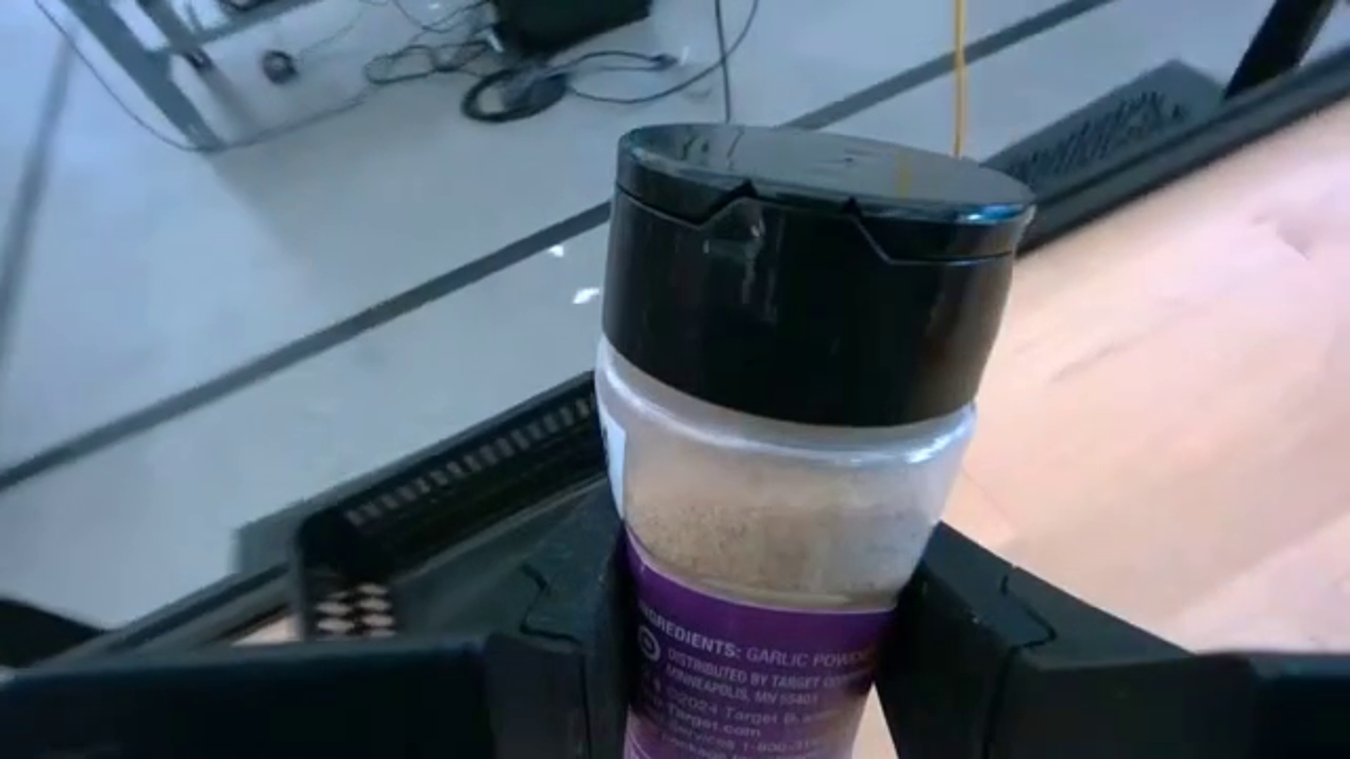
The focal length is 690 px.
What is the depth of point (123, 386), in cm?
160.9
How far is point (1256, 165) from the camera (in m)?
0.337
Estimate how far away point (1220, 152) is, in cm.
34.2
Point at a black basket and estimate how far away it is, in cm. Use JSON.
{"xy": [391, 572], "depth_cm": 28.2}
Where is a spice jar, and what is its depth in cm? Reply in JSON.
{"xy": [808, 275], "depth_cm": 6.0}
